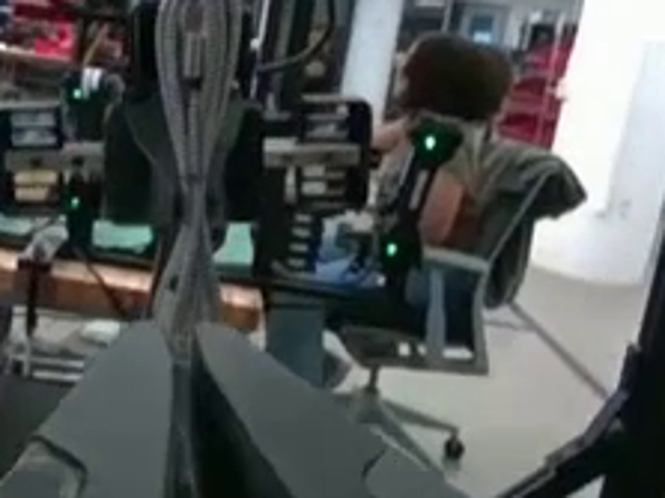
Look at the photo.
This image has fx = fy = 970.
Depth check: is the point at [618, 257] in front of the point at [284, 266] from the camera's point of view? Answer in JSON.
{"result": false}
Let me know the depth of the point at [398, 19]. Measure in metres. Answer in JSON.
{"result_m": 5.58}
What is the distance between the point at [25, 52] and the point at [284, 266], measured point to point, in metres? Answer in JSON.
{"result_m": 3.96}
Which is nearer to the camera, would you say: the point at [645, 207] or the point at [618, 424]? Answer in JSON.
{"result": "point at [618, 424]"}
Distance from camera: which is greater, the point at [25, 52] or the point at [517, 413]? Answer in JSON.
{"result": "point at [25, 52]"}
